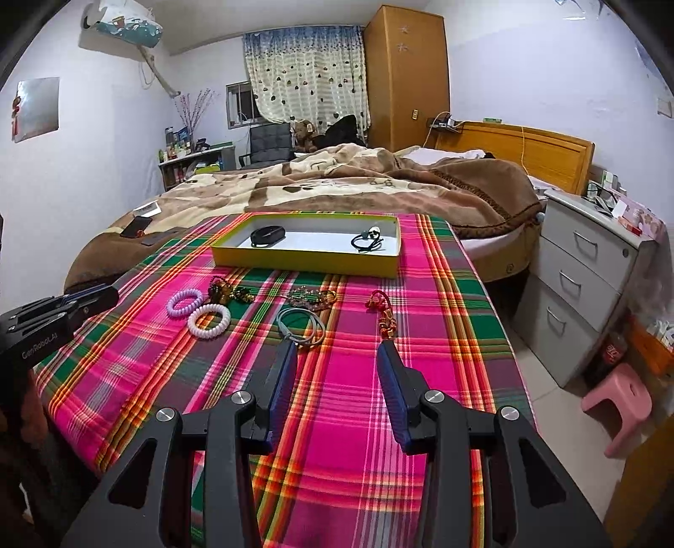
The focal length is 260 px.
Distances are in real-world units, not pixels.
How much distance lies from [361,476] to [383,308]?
176 mm

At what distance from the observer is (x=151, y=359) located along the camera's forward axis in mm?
217

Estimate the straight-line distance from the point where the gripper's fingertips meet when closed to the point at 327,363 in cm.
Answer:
9.7

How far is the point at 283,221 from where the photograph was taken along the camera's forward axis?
1.583 ft

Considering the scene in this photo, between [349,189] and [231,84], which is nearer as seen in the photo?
[349,189]

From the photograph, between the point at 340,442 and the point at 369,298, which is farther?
the point at 369,298

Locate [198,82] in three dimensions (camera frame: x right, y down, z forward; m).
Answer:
(-1.526, -2.234, 1.942)

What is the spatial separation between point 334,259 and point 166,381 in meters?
0.245

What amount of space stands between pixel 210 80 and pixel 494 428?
329.8 centimetres

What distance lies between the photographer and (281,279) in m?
0.343

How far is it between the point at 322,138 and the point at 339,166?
1418 mm

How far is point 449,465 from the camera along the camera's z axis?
1.89 inches

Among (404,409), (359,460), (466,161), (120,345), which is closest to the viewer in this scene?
(404,409)

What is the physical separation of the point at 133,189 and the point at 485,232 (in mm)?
2513

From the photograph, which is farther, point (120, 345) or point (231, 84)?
point (231, 84)

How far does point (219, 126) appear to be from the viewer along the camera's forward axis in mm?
2282

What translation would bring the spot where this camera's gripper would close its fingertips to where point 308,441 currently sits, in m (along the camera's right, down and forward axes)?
(-0.019, 0.075, 0.028)

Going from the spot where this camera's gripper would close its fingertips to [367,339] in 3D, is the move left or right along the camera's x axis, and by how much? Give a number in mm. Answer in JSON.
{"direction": "right", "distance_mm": 31}

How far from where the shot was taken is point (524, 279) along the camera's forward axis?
809mm

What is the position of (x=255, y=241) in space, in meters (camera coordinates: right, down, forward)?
(-0.137, -0.071, 0.429)

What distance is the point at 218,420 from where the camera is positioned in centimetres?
6.4

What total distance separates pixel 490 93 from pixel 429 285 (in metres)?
1.813

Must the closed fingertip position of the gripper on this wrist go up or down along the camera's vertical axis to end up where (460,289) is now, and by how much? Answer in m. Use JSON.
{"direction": "up", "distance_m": 0.027}

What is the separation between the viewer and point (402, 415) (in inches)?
2.86

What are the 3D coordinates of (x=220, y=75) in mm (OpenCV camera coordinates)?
(-1254, -2279, 1954)

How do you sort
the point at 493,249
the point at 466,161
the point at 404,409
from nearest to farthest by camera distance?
the point at 404,409
the point at 493,249
the point at 466,161

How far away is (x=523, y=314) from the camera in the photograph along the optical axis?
828 millimetres
